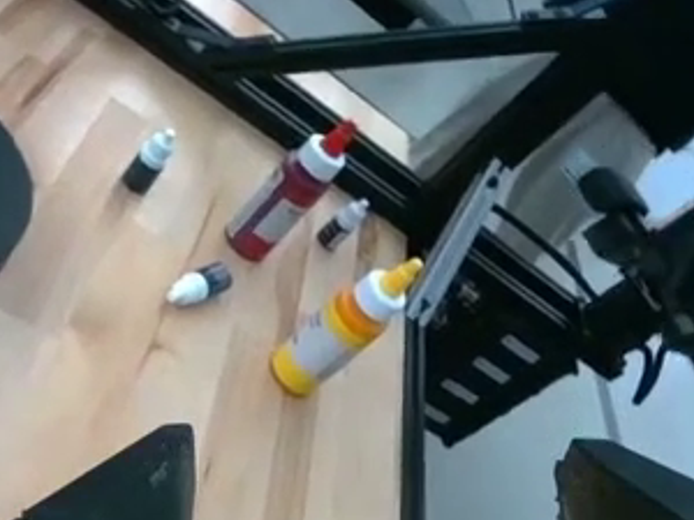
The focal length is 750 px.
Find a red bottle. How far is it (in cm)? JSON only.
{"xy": [297, 183], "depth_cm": 47.5}
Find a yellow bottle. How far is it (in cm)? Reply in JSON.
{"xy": [343, 327], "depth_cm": 43.1}
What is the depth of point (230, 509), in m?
0.391
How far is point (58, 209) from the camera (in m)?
0.434
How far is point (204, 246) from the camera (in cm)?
49.6
